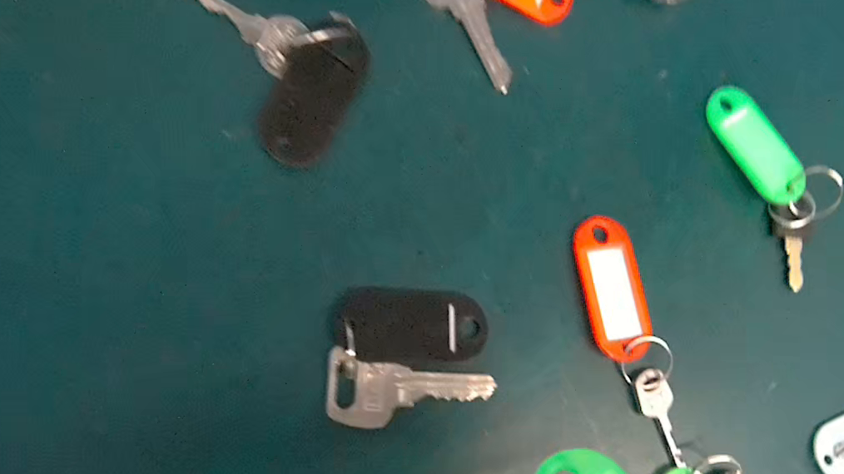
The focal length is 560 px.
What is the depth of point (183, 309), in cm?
16.3
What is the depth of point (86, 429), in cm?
15.4
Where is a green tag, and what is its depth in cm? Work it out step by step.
Pixel: (738, 121)
Edges: (714, 91), (796, 200)
Span in the image = √((796 - 714)² + (200 - 91)²) = 136 px
Actual span ≈ 4.9 cm
Distance = focal length × actual span / span in the image = 560 × 4.9 / 136 = 20.2 cm
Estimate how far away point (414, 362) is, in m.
0.174
